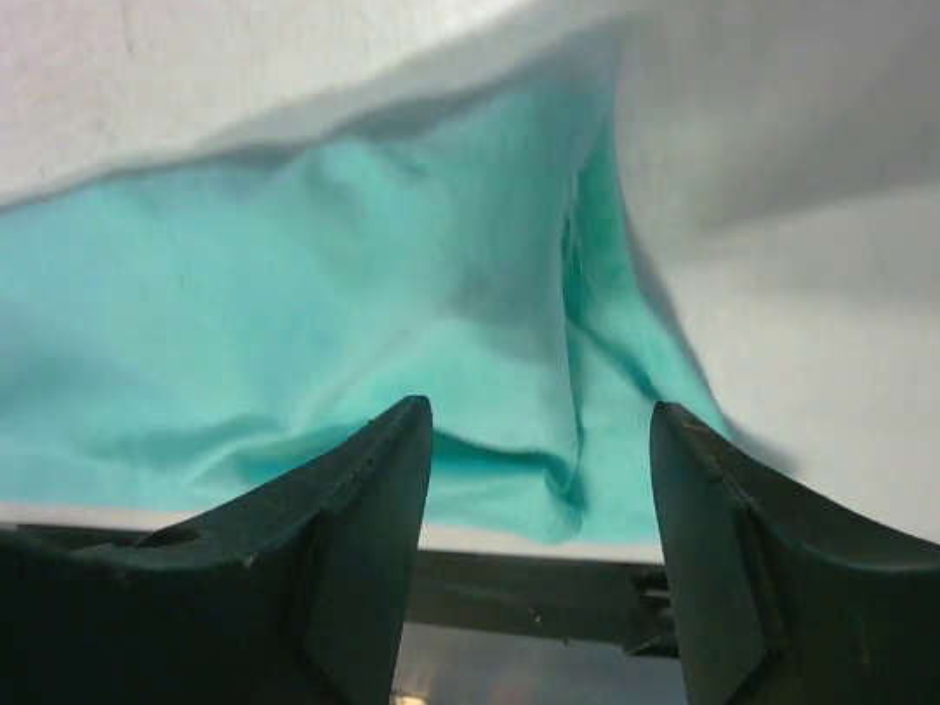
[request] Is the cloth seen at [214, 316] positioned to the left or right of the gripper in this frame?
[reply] Left.
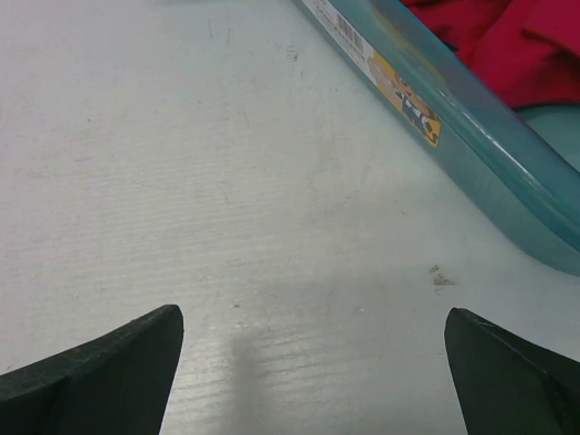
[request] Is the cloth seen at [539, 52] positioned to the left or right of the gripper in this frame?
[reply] Right.
